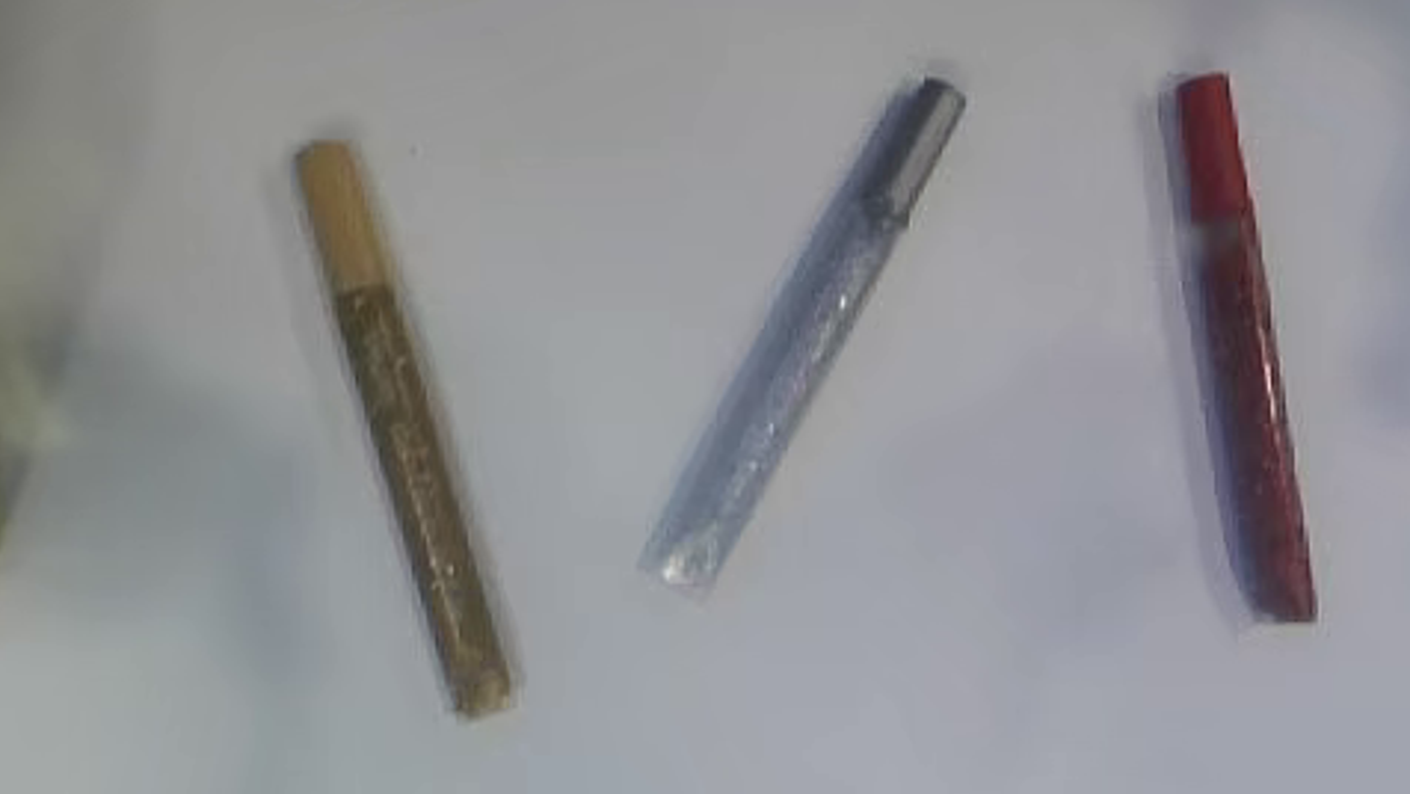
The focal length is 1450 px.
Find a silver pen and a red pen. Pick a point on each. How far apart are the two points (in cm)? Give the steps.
Silver pen: at (851, 247), depth ≈ 33.9 cm
Red pen: at (1245, 371), depth ≈ 34.8 cm
Difference across the image ≈ 9.8 cm
Depth difference = 34.8 - 33.9 = 0.9 cm
Straight-line distance = √(difference across the image² + depth difference²) = √(9.8² + 0.9²) = 9.8 cm
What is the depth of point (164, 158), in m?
0.324
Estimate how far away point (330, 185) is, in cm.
31.9
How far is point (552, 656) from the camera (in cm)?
34.0
